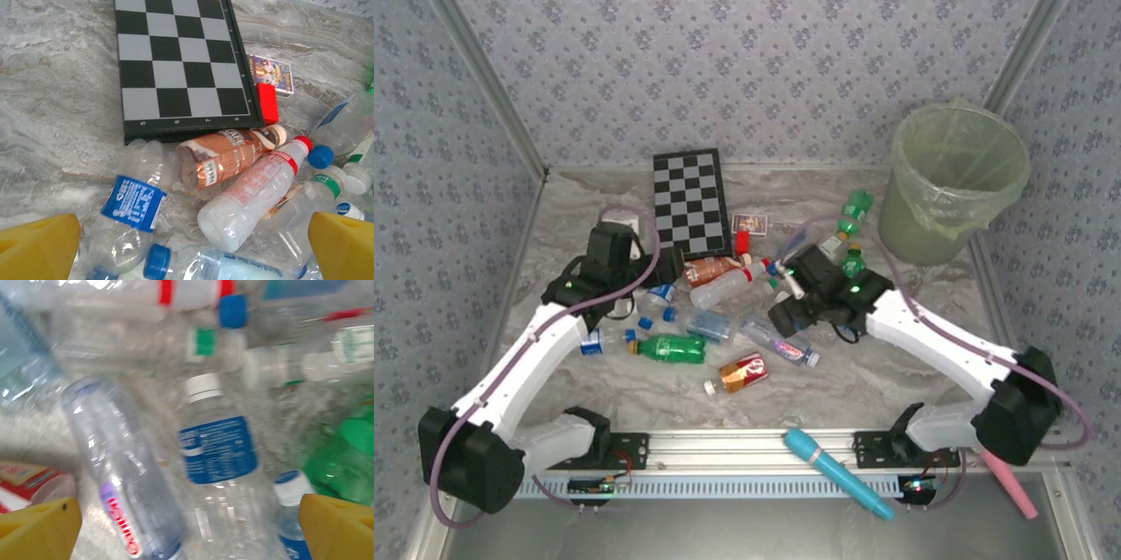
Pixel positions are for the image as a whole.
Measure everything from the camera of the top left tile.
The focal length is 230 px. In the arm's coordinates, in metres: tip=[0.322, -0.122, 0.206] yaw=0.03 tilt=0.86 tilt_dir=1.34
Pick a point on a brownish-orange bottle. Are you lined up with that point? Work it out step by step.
Brownish-orange bottle: at (228, 157)
Spot straight below the gripper: (151, 229)
Gap right in the image ≈ 0.078 m
Gap up in the image ≈ 0.074 m
Image right, in the arm's axes = (cos(yaw), sin(yaw)) = (cos(0.03), sin(0.03)) = (1.000, 0.030)
Image up, in the arm's axes = (-sin(yaw), cos(yaw)) = (-0.030, 1.000)
Move = gap right × image right + gap up × image up = 0.078 × (1.000, 0.030) + 0.074 × (-0.030, 1.000) = (0.076, 0.076) m
Goal = tip + move = (0.322, -0.122) + (0.076, 0.076) = (0.398, -0.046) m
Length of the move = √(0.076² + 0.076²) = 0.107 m
Lined up (within 0.02 m)? 0.107 ≥ 0.02, so no
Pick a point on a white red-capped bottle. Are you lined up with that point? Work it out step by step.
White red-capped bottle: at (251, 198)
Spot straight below the gripper: (151, 229)
Gap right in the image ≈ 0.105 m
Gap up in the image ≈ 0.031 m
Image right, in the arm's axes = (cos(yaw), sin(yaw)) = (cos(0.03), sin(0.03)) = (1.000, 0.030)
Image up, in the arm's axes = (-sin(yaw), cos(yaw)) = (-0.030, 1.000)
Move = gap right × image right + gap up × image up = 0.105 × (1.000, 0.030) + 0.031 × (-0.030, 1.000) = (0.104, 0.034) m
Goal = tip + move = (0.322, -0.122) + (0.104, 0.034) = (0.426, -0.088) m
Length of the move = √(0.104² + 0.034²) = 0.109 m
Lined up (within 0.02 m)? 0.109 ≥ 0.02, so no
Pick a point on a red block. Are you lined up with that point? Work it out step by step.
Red block: at (267, 102)
Spot straight below the gripper: (151, 229)
Gap right in the image ≈ 0.159 m
Gap up in the image ≈ 0.171 m
Image right, in the arm's axes = (cos(yaw), sin(yaw)) = (cos(0.03), sin(0.03)) = (1.000, 0.030)
Image up, in the arm's axes = (-sin(yaw), cos(yaw)) = (-0.030, 1.000)
Move = gap right × image right + gap up × image up = 0.159 × (1.000, 0.030) + 0.171 × (-0.030, 1.000) = (0.154, 0.176) m
Goal = tip + move = (0.322, -0.122) + (0.154, 0.176) = (0.476, 0.054) m
Length of the move = √(0.154² + 0.176²) = 0.234 m
Lined up (within 0.02 m)? 0.234 ≥ 0.02, so no
